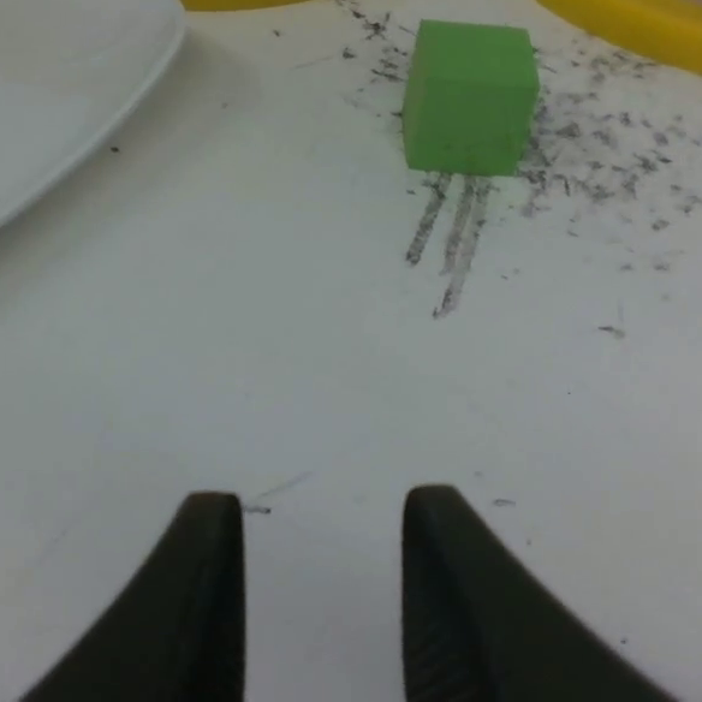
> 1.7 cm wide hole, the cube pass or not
Nope.
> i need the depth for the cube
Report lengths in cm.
32.8 cm.
